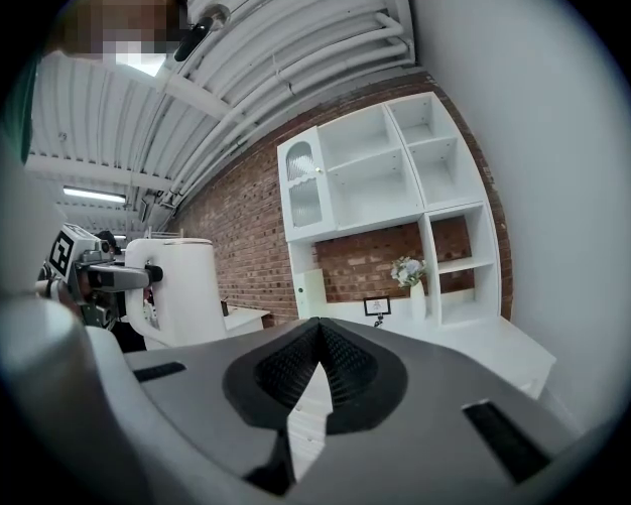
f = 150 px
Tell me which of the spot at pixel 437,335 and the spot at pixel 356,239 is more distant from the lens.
the spot at pixel 356,239
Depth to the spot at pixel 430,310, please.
67.0 cm
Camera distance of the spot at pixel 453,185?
64.1 cm
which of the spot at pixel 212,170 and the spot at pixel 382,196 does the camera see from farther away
the spot at pixel 212,170
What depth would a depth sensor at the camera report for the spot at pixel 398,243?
86.9 cm
